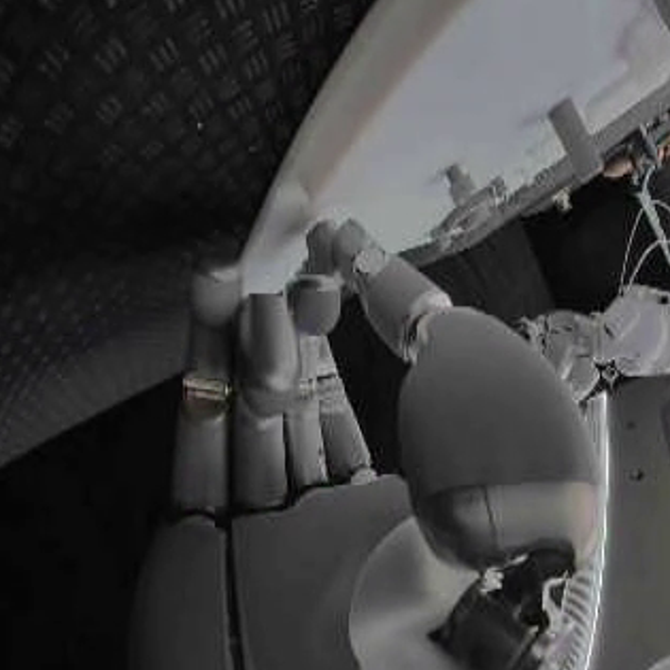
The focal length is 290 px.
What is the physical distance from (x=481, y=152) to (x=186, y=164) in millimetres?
134

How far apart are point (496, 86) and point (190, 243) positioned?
5.10 inches

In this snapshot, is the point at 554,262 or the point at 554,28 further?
the point at 554,262

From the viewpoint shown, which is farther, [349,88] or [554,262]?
[554,262]

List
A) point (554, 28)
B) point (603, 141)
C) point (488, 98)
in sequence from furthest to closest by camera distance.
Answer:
1. point (603, 141)
2. point (488, 98)
3. point (554, 28)

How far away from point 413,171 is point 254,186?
0.07 m

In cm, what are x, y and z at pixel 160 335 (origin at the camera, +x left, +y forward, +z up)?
(11.4, 17.0, -0.1)

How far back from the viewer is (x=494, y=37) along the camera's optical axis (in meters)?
0.05

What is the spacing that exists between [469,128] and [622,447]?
9.894 ft

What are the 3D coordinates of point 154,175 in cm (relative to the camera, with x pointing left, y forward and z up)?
(5.6, 7.3, 3.7)

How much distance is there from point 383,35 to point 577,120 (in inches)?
4.81

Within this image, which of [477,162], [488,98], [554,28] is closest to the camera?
[554,28]

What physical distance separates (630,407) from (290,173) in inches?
125.15

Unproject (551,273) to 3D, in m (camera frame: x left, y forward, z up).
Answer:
(-1.949, 2.071, 0.434)

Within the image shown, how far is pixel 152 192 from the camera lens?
78mm

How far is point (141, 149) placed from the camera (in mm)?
63

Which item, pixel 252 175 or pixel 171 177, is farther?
pixel 252 175

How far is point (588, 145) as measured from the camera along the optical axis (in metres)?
0.10

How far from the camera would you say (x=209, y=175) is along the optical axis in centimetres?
8.7

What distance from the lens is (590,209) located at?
5.551ft

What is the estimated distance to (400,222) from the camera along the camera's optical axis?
8.46 inches

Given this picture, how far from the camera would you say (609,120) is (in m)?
0.20

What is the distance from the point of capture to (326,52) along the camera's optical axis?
65 millimetres
